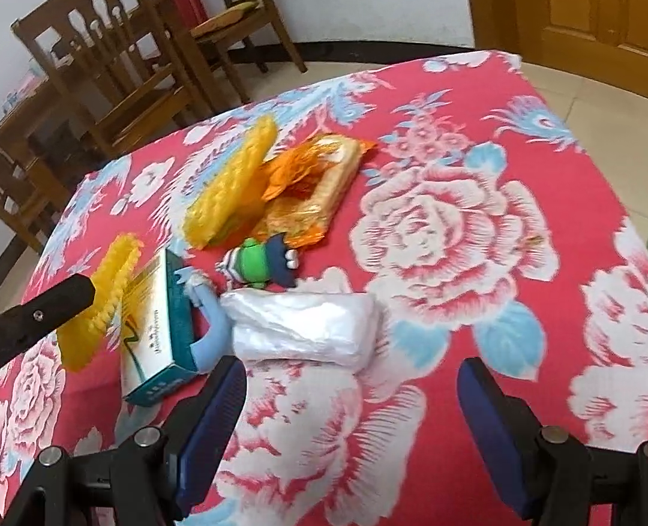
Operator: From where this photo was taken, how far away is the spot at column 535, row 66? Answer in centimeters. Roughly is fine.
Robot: It's roughly 119 cm from the lens.
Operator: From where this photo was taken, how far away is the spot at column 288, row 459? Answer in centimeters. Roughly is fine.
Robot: It's roughly 15 cm from the lens.
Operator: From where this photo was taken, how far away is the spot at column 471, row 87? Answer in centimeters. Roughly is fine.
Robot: It's roughly 28 cm from the lens.
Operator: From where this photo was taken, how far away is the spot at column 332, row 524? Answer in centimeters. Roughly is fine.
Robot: It's roughly 13 cm from the lens.
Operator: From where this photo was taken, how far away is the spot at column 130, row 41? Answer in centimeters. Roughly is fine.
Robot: It's roughly 84 cm from the lens.
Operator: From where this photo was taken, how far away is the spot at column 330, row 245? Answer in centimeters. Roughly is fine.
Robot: It's roughly 22 cm from the lens.
